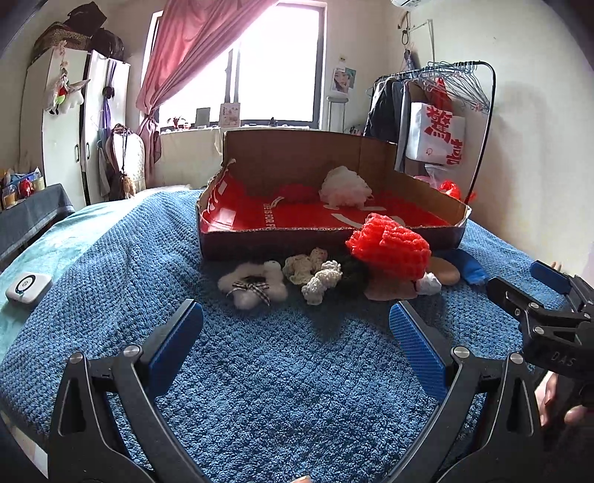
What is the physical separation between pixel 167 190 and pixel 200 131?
60.7cm

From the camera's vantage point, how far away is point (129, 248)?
0.240 m

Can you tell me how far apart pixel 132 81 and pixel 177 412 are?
2483 millimetres

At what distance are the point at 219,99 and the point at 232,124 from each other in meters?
0.310

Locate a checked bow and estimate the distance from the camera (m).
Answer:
[254,286], 0.188 m

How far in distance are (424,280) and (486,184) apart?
3.790 ft

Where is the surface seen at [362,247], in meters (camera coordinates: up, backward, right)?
(-0.009, -0.199, 0.060)

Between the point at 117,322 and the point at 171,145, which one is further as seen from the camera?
the point at 171,145

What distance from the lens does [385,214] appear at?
415mm

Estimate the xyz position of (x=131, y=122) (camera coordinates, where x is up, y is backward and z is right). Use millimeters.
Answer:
(1072, -1541, -1529)

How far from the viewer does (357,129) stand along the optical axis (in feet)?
5.900

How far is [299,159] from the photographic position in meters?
0.451

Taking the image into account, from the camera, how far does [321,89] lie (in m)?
1.761

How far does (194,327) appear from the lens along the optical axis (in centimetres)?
9.5

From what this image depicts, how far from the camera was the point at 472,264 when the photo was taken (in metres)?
0.228

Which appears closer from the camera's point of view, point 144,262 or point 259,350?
point 259,350

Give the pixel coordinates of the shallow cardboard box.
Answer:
[330, 243]

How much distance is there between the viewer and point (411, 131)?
3.394 feet

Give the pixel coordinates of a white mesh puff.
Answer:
(345, 188)
